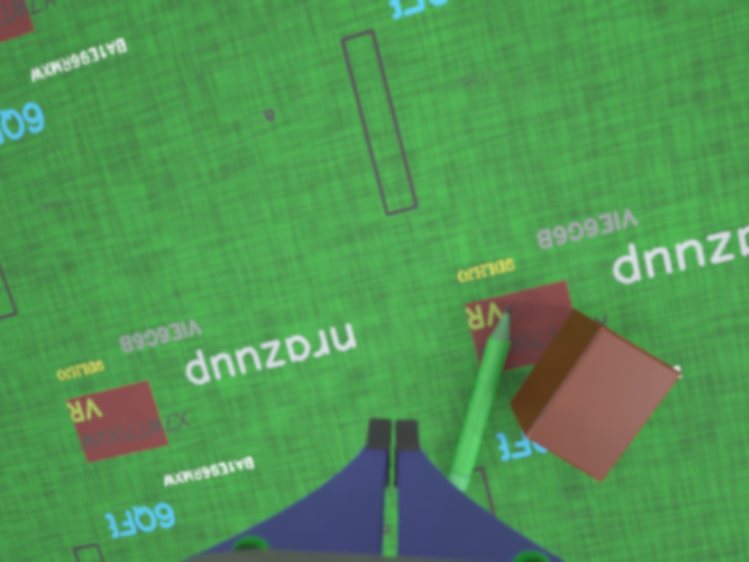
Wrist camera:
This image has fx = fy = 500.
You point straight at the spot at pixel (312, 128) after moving 1.6 inches to the left and 3.5 inches up.
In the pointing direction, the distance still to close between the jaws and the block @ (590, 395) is 3.1 inches.
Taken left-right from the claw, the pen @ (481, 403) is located 1.6 inches to the right.
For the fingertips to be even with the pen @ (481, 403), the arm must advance 4.3 inches.
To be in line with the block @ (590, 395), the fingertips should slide 3.1 inches to the right.
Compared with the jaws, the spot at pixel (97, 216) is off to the left.
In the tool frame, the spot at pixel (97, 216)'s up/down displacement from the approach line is 1.9 inches up.
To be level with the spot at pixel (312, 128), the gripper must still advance 5.0 inches.
